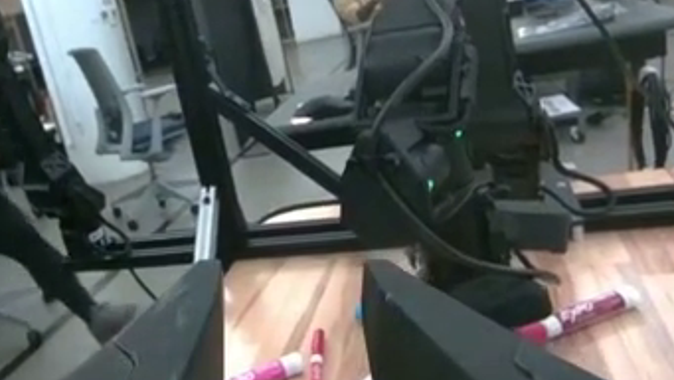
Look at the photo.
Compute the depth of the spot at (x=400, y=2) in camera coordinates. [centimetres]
49.2 cm.
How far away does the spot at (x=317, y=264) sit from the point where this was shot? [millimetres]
798 mm.
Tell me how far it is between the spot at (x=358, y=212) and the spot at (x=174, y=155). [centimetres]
317.8 cm.
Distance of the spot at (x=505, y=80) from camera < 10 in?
No.
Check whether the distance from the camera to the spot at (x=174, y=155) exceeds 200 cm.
Yes.
